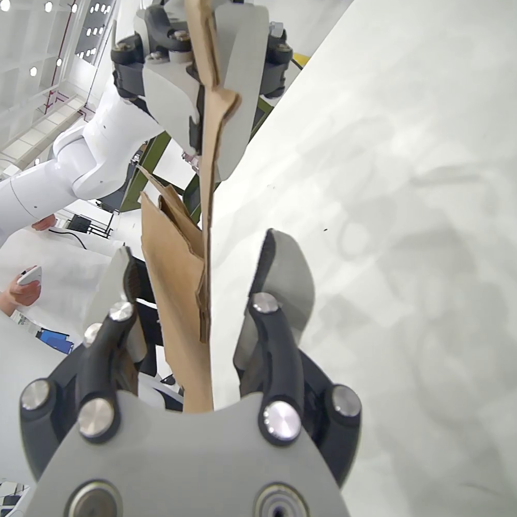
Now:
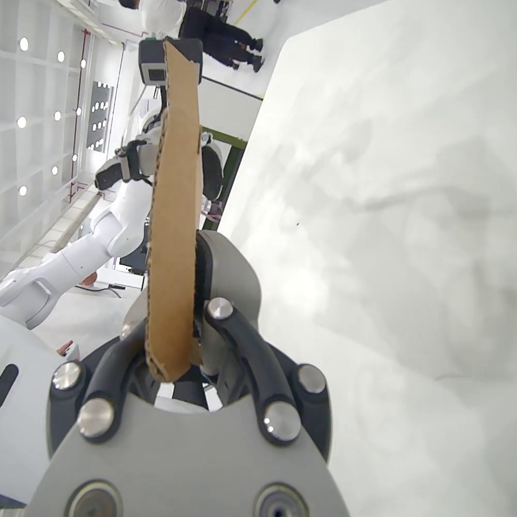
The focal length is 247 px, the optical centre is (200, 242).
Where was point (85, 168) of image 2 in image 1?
[69, 78]
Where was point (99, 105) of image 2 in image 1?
[99, 7]
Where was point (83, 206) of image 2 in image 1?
[59, 121]
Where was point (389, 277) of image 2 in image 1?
[444, 350]
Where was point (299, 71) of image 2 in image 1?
[376, 36]
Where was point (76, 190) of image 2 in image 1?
[54, 101]
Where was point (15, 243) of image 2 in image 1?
out of view
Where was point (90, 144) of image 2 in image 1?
[80, 51]
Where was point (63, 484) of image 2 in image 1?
on the gripper
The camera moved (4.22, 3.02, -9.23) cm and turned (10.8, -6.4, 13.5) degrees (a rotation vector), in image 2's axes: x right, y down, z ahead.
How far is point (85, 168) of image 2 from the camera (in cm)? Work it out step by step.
Same point in image 1: (69, 78)
Lens distortion: small
Corrected for the turn = (69, 78) rotated by (-10.8, 6.4, -13.5) degrees = (87, 171)
Parallax in y = 171 - 168 = 3 px, too small to triangulate
Depth ≈ 628.3 cm
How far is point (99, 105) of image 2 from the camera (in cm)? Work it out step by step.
Same point in image 1: (99, 7)
Lens distortion: too large to triangulate
Depth ≈ 585.9 cm
